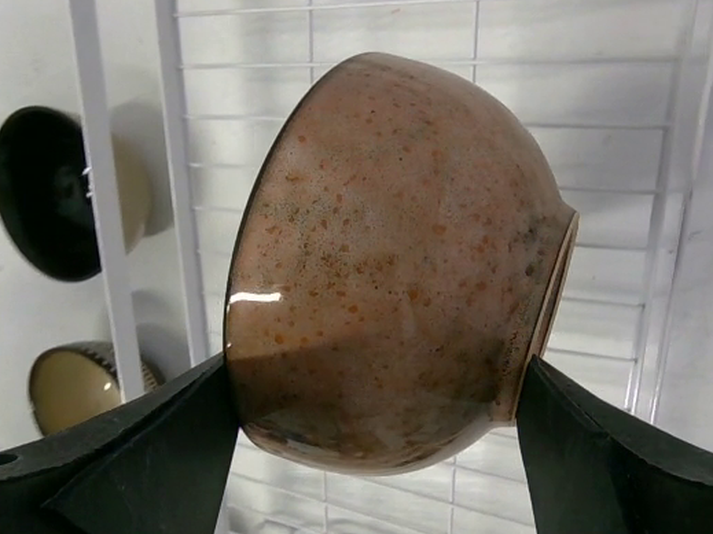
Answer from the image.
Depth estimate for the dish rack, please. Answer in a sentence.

The image puts the dish rack at a depth of 26.3 cm.

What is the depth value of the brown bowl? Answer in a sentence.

Along the camera's viewing axis, the brown bowl is 11.6 cm out.

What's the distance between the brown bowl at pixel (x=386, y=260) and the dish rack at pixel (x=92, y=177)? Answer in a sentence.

The actual distance between the brown bowl and the dish rack is close to 21.4 cm.

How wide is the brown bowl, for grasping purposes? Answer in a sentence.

Width-wise, the brown bowl comes in at 8.0 cm.

